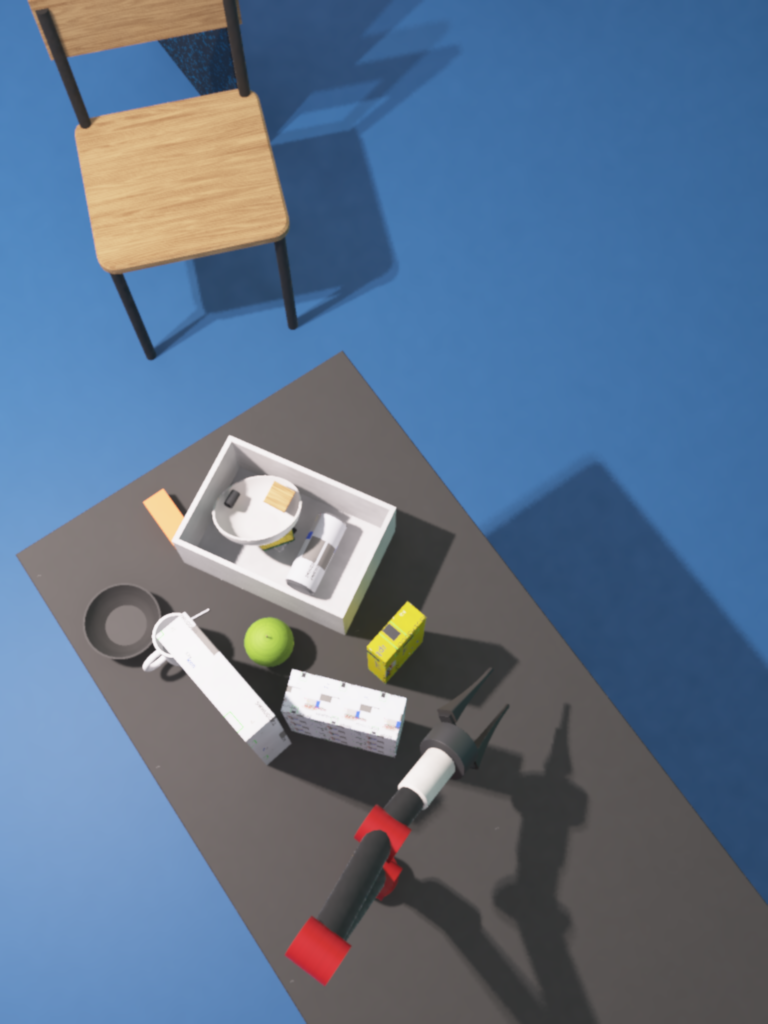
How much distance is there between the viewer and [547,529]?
9.129 feet

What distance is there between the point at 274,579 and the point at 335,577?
0.10 m

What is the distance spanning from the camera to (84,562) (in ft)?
6.20

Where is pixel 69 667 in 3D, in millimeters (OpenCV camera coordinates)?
(-750, 371, 2668)

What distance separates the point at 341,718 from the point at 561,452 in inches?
56.09

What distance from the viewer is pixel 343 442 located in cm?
196.1

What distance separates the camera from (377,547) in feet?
5.84

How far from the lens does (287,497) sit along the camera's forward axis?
1804 mm

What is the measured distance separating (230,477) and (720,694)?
1381 mm

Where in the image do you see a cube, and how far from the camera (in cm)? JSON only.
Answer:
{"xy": [279, 496], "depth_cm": 180.3}

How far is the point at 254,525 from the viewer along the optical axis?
1852 millimetres

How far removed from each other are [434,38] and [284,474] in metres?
1.95

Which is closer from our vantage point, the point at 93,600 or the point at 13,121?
the point at 93,600

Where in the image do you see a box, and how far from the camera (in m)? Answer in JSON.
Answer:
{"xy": [344, 713], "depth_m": 1.600}

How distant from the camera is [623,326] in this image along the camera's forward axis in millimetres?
2967

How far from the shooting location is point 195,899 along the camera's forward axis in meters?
2.50

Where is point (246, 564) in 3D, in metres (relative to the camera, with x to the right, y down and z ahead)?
(-0.232, 0.088, 1.885)

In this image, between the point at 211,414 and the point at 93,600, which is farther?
the point at 211,414

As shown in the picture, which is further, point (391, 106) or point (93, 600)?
point (391, 106)
